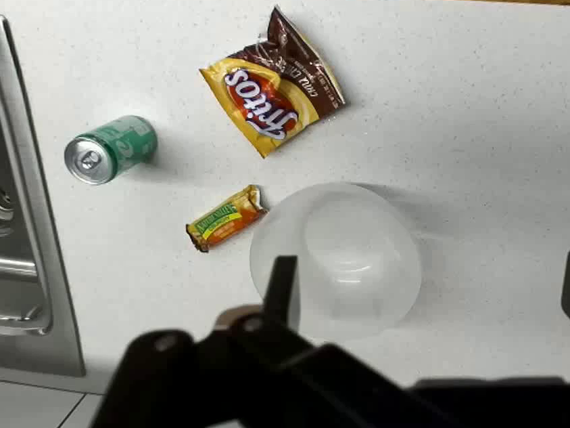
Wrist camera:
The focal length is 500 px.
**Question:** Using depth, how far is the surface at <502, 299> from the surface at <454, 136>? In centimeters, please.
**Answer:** 23.1 cm.

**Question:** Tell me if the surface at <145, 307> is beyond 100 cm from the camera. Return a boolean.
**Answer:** False

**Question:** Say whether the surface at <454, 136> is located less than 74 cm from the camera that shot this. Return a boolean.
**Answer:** True

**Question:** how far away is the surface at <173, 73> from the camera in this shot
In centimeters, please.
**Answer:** 60.9 cm.

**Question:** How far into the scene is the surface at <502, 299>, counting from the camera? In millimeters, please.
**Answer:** 624 mm.

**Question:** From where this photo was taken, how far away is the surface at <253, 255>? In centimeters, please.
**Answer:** 60.6 cm.

